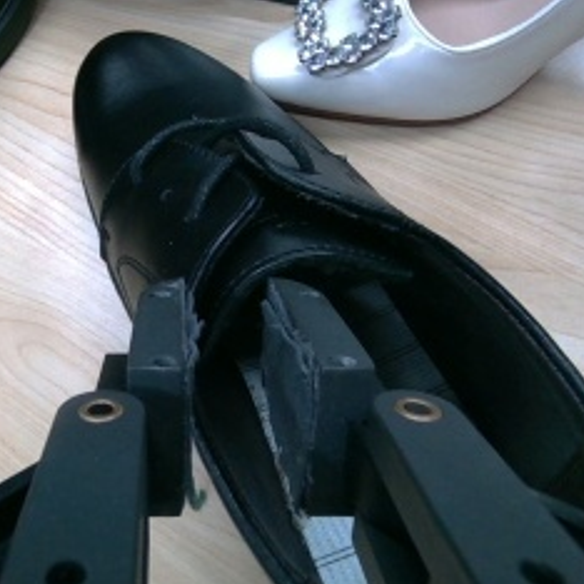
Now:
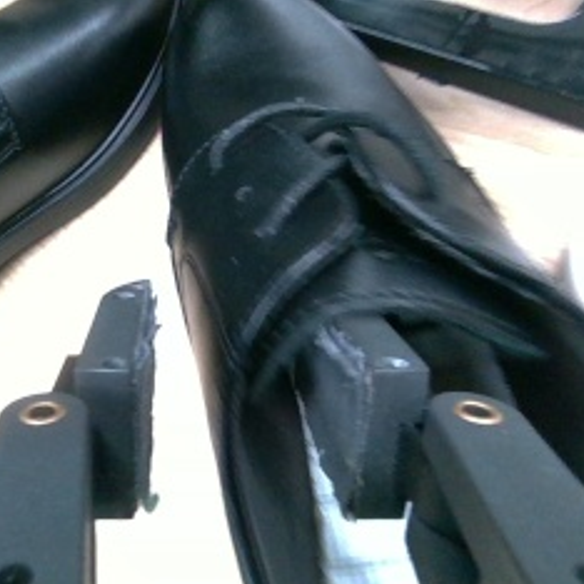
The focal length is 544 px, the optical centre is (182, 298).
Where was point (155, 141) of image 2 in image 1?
[19, 47]
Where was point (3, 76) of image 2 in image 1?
out of view
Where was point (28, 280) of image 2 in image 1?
out of view
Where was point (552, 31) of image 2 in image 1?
out of view
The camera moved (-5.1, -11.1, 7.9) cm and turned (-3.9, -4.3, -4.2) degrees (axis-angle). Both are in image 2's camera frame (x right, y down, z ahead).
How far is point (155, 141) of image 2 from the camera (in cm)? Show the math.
Same point in image 1: (19, 47)
Lens distortion: small
Without the rotation = (19, 47) rotated by (3.9, 4.3, 4.2) degrees = (78, -4)
Disparity in y = -4 - 141 = -145 px
Pixels from centre = -4 - 298 = -302 px
Depth = (focal length * move down - pixels from centre * move ahead) / disparity = (544 * (-11.1) - (-302) * 7.9) / (-145) = (-6038.4 - (-2385.8)) / (-145) = -3652.6 / (-145) = 25.2 cm
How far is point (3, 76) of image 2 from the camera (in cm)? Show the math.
Same point in image 1: out of view, so can't triangulate
Estimated depth: about 19.1 cm
